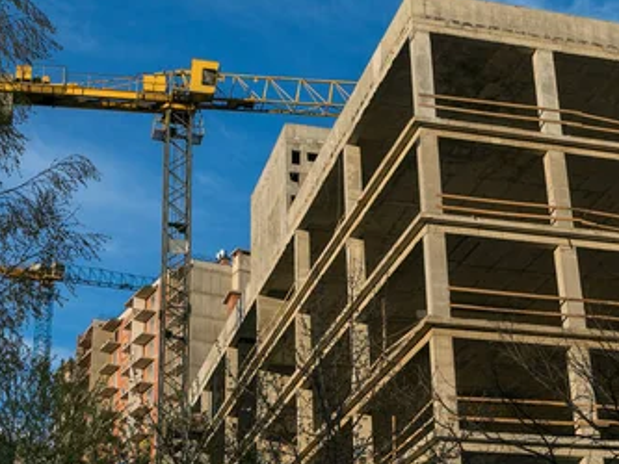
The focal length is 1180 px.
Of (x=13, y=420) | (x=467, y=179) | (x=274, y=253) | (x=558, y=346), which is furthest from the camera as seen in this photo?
(x=274, y=253)

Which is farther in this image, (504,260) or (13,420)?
(504,260)

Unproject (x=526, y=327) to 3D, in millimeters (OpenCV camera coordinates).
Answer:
(5352, 2355, 28795)

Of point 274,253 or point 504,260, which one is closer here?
point 504,260

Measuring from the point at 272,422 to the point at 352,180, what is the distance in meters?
15.6

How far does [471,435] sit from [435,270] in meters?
4.89

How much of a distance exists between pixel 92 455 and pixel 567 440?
43.8 ft

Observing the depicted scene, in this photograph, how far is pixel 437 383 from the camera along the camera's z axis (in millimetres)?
27446

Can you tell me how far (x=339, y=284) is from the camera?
37.5 meters

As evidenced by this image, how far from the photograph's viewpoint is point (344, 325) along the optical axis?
2581 cm

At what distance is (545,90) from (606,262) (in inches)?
205

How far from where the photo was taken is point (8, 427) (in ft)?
59.4

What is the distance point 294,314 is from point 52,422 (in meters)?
20.7

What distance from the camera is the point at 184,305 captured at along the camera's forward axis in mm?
67097

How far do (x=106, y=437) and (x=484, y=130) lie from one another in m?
16.1

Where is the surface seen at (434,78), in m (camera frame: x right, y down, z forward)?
(3.48, -4.28, 32.92)

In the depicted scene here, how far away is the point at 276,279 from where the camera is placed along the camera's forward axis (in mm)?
43558

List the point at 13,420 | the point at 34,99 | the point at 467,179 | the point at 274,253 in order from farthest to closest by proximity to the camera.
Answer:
1. the point at 34,99
2. the point at 274,253
3. the point at 467,179
4. the point at 13,420

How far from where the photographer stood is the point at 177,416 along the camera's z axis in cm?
2223

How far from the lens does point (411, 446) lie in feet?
93.2

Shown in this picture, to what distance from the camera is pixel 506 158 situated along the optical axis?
1297 inches

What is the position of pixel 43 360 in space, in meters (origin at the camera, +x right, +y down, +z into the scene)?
(-4.08, 1.99, 18.18)

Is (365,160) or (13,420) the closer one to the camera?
(13,420)
